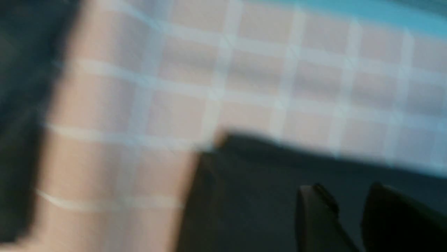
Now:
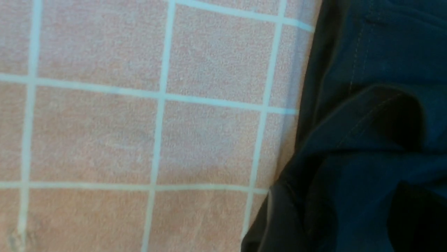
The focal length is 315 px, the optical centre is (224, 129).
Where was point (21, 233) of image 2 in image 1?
out of view
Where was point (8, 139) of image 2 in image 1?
out of view
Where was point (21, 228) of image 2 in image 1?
out of view
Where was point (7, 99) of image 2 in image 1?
out of view
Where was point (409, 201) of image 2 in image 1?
on the gripper
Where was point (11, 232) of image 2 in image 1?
out of view
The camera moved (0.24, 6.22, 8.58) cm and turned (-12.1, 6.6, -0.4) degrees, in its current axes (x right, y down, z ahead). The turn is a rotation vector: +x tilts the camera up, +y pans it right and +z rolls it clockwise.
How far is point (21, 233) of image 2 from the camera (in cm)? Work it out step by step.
Same point in image 1: out of view, so can't triangulate
Depth by eye ≈ 11.9 cm
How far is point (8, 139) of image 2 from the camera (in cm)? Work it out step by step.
Same point in image 1: out of view, so can't triangulate
Depth by eye ≈ 11.2 cm
